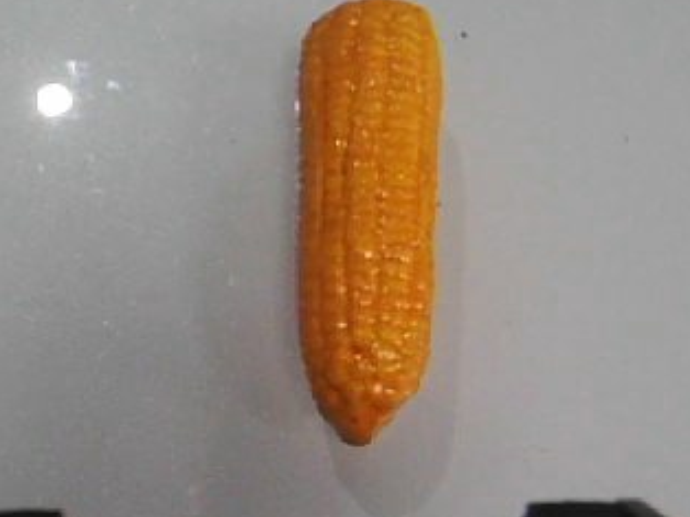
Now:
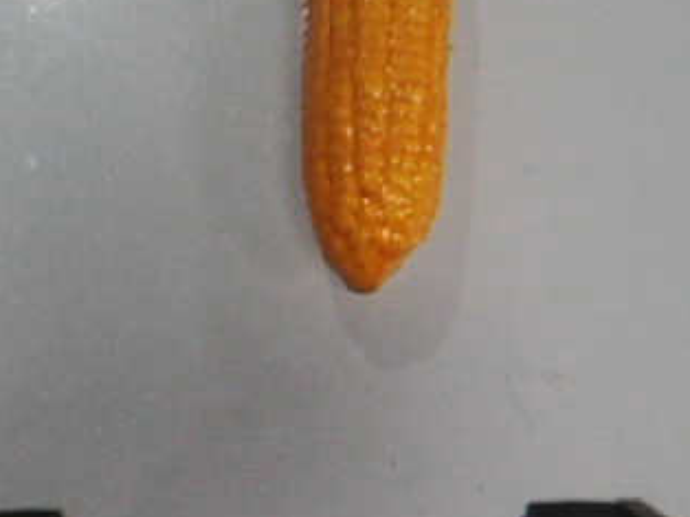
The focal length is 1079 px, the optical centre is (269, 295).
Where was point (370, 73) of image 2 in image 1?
[361, 235]
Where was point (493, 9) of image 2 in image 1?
[479, 168]
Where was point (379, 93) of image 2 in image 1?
[369, 253]
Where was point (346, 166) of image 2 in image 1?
[339, 323]
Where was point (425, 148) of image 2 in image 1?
[414, 305]
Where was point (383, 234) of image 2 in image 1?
[375, 388]
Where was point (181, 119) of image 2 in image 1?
[182, 273]
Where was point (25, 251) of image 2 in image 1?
[29, 401]
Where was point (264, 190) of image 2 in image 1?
[261, 341]
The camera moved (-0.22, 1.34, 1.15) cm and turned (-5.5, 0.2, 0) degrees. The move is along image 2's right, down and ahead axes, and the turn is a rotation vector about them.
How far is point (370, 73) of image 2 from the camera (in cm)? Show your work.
Same point in image 1: (361, 235)
Lens distortion: small
With the camera's turn undone = (361, 235) rotated by (5.5, -0.2, 0) degrees = (358, 130)
Shift in y = 130 - 73 = 57 px
Pixels from centre = 130 - 295 = -165 px
Depth = (focal length * move down - pixels from centre * move ahead) / shift = (1079 * 1.34 - (-165) * 1.15) / 57 = (1445.86 - (-189.75)) / 57 = 1635.61 / 57 = 28.7 cm
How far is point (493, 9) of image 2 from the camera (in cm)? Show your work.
Same point in image 1: (479, 168)
Lens distortion: small
With the camera's turn undone = (479, 168) rotated by (5.5, -0.2, 0) degrees = (478, 62)
Shift in y = 62 - 9 = 53 px
Pixels from centre = 62 - 295 = -233 px
Depth = (focal length * move down - pixels from centre * move ahead) / shift = (1079 * 1.34 - (-233) * 1.15) / 53 = (1445.86 - (-267.95)) / 53 = 1713.81 / 53 = 32.3 cm
